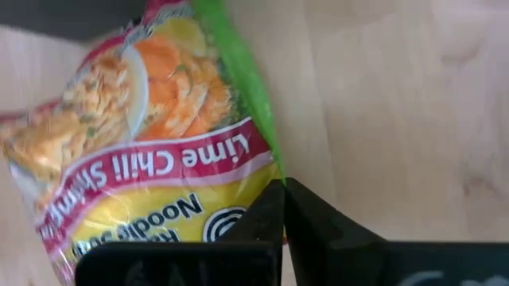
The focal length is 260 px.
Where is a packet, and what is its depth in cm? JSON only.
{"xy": [140, 156], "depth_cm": 10.2}
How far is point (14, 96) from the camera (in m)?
0.17
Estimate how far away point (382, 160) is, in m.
0.11
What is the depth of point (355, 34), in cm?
10.9
